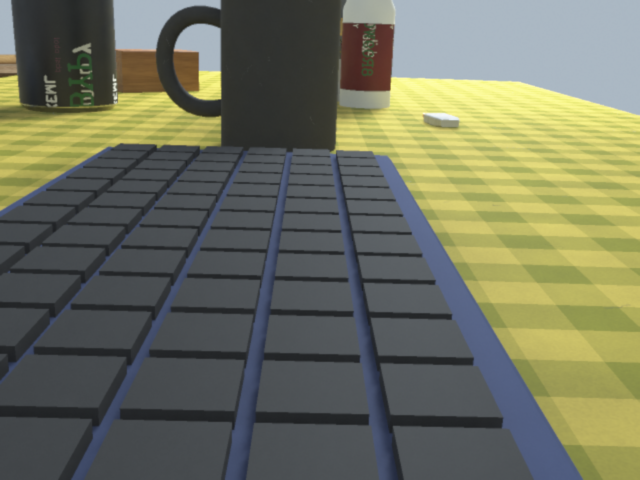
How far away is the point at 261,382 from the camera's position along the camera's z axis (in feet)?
0.356

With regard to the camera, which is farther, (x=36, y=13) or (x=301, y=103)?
(x=36, y=13)

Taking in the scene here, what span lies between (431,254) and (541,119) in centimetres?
46.4

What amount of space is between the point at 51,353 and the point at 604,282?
0.157 m

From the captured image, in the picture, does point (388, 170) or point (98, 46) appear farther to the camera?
point (98, 46)

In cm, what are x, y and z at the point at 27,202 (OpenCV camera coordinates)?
(-8.5, -1.1, 20.9)

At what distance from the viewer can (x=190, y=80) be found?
0.737 metres

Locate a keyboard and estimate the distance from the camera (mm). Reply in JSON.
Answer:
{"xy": [222, 338], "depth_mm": 123}

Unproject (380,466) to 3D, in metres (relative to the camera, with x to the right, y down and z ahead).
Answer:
(0.008, 0.030, 0.094)

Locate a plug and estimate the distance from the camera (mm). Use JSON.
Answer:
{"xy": [441, 120], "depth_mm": 528}

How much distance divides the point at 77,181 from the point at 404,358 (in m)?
0.157

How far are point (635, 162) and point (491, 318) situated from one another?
0.915 ft

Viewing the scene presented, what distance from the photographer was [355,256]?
0.586ft

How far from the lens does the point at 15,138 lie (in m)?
0.420

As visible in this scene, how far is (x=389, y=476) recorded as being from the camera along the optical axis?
9.2 cm

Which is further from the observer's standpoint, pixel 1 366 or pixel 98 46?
pixel 98 46

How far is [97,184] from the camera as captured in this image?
0.234 m

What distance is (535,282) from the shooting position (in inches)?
8.18

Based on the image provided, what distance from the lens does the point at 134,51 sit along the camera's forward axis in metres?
0.695
